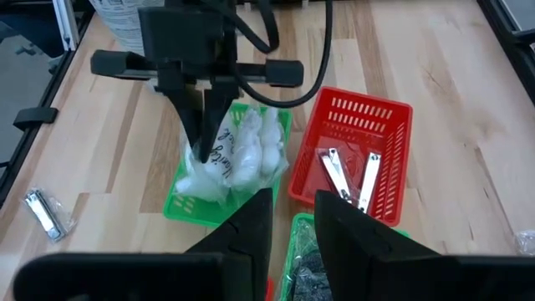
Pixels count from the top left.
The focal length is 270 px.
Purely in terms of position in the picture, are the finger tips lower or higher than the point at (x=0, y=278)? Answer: Higher
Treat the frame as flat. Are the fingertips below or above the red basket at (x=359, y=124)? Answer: Below
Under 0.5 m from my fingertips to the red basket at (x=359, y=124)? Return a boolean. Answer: True
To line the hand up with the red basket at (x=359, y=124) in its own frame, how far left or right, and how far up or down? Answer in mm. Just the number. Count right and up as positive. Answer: [114, -39]
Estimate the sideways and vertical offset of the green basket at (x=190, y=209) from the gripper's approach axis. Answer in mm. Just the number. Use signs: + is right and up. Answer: [-102, -119]
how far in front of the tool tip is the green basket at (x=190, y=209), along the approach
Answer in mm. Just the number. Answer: 178
